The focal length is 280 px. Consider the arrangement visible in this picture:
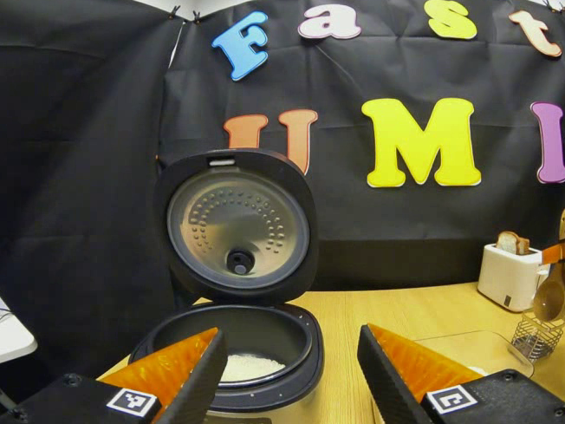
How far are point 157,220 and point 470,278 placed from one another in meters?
0.862

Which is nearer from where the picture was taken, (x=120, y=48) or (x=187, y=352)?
(x=187, y=352)

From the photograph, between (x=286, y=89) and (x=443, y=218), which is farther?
(x=286, y=89)

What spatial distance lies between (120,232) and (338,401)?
0.862 m

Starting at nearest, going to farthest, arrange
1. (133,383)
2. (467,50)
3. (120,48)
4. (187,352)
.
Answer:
(133,383)
(187,352)
(467,50)
(120,48)

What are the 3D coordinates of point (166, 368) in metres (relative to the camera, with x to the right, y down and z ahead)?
(-0.051, 0.076, 0.093)

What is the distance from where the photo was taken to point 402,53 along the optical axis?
670 millimetres

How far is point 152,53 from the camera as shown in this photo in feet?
2.845

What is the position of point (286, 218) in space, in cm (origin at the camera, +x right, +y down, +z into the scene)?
(0.5, 1.0, 35.2)

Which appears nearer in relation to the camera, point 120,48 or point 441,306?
point 441,306

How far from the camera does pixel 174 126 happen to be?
0.940 metres

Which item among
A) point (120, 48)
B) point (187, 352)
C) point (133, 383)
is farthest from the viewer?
point (120, 48)

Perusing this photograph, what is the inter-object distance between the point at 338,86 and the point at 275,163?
63.1cm

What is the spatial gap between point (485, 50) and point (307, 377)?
3.443 ft

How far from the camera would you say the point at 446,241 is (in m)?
0.692

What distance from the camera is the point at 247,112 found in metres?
0.893

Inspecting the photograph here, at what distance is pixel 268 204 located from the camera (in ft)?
1.137

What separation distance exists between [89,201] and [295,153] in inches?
27.54

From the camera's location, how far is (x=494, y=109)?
0.573m

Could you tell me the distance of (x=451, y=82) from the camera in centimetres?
62.2

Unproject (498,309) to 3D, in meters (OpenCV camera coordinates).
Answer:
(0.534, 0.272, 0.484)

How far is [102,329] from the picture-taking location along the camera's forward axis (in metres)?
0.735

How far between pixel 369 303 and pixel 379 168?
16.98 inches
